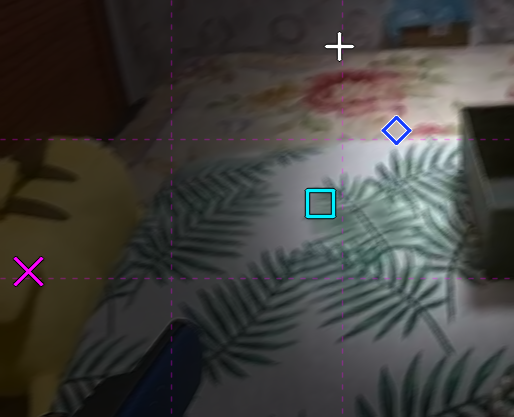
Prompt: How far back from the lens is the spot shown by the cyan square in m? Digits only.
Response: 0.364

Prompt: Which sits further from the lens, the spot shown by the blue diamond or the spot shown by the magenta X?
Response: spot shown by the blue diamond

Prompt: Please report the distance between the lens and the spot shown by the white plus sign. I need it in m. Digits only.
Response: 2.106

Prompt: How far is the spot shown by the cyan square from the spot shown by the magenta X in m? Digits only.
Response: 0.346

